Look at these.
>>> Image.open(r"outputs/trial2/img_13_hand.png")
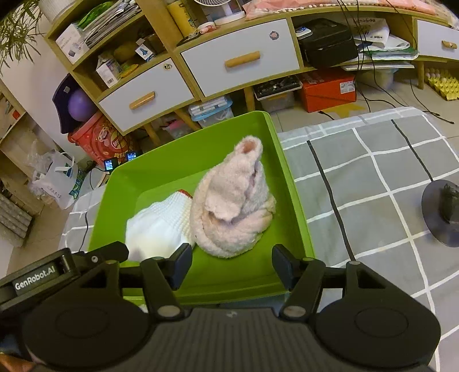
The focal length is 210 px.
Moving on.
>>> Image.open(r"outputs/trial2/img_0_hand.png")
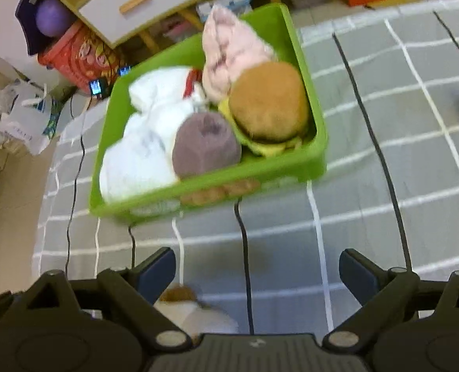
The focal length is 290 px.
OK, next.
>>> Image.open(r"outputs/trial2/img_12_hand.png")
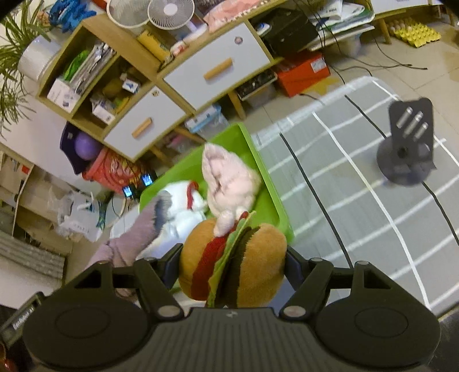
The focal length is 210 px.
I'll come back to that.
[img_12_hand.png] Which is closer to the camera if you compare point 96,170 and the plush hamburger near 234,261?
the plush hamburger near 234,261
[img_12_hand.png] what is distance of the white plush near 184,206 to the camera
~35 cm
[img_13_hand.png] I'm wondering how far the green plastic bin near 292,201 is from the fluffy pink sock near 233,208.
~5 cm
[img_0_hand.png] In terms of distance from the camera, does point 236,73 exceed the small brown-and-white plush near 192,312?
yes
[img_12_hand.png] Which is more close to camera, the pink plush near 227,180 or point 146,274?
point 146,274
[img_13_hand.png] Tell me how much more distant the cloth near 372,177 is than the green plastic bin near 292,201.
~4 cm
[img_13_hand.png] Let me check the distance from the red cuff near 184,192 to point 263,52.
~60 cm
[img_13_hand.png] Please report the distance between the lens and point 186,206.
~23 cm
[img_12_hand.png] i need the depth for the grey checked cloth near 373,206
~23 cm
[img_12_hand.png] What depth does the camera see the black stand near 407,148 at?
~17 cm
